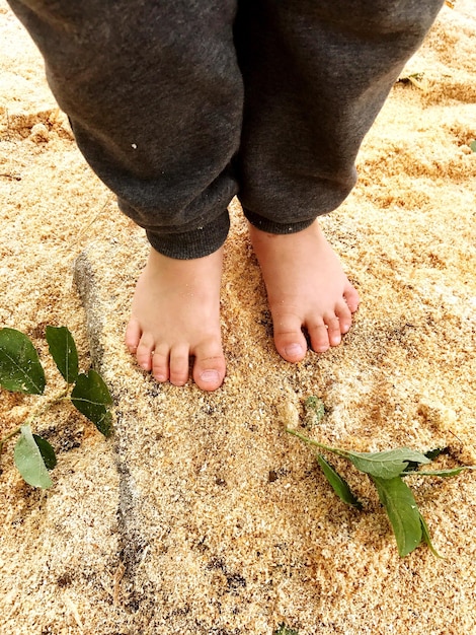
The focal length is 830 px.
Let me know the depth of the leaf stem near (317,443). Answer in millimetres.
about 614 mm

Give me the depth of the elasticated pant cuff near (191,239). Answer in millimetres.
about 652 mm

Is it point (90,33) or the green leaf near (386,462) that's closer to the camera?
point (90,33)

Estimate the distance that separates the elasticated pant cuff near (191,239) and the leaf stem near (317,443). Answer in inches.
about 7.3 in

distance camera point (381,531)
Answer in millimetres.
about 579 mm

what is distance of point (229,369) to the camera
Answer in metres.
about 0.665 m

